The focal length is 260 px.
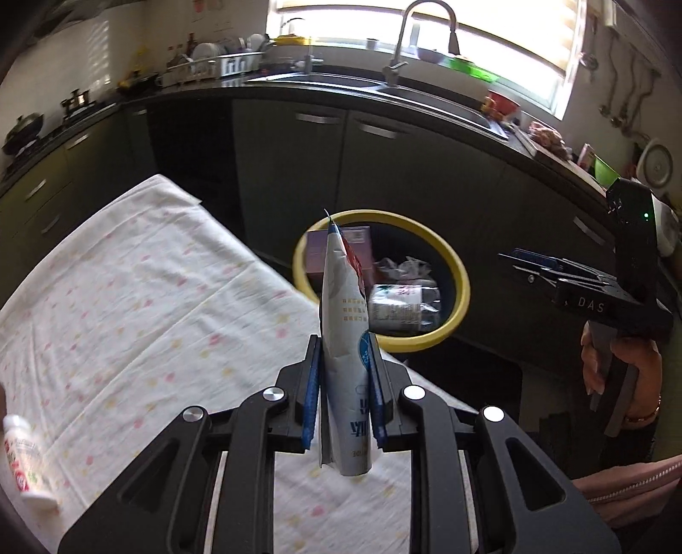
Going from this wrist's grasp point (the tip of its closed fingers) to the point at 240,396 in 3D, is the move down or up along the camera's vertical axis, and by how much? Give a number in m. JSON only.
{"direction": "down", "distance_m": 0.047}

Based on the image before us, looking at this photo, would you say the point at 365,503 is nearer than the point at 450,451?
No

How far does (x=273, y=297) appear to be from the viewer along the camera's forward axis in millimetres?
221

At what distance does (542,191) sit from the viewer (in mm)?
456

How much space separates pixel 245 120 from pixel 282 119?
0.14 metres

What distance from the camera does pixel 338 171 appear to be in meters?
0.69

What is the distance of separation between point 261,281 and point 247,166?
0.73 metres

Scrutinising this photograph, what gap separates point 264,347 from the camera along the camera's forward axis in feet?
0.63

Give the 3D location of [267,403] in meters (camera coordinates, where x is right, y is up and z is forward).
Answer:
(-0.021, -0.036, 0.069)

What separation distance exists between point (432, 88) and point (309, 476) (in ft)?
3.94

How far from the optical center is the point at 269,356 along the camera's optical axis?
186mm

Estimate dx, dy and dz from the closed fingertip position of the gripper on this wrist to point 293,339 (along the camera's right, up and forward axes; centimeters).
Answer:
(-3.4, -1.0, 6.9)

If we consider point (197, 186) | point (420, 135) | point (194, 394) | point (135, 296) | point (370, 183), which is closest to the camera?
point (194, 394)

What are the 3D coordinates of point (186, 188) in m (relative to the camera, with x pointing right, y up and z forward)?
(-0.711, 0.433, 1.024)

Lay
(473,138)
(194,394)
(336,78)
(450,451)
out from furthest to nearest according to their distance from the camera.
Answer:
(336,78) → (473,138) → (194,394) → (450,451)

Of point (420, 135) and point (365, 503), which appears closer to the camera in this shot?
point (365, 503)

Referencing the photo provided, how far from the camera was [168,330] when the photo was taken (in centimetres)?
18.5

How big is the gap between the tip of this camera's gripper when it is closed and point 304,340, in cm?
7.4

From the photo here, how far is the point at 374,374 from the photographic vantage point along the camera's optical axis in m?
0.09

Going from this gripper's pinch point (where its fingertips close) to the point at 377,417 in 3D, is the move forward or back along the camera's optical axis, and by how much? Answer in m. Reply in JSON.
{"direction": "back", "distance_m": 0.060}

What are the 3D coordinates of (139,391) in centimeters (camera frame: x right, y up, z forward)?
(-15.4, -8.6, 14.7)

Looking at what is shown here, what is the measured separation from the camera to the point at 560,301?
120mm

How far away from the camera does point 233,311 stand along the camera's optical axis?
207 mm

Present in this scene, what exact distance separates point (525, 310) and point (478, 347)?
306mm

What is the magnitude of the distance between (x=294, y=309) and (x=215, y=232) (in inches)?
5.30

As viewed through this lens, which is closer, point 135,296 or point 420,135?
point 135,296

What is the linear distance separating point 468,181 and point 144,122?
1.36m
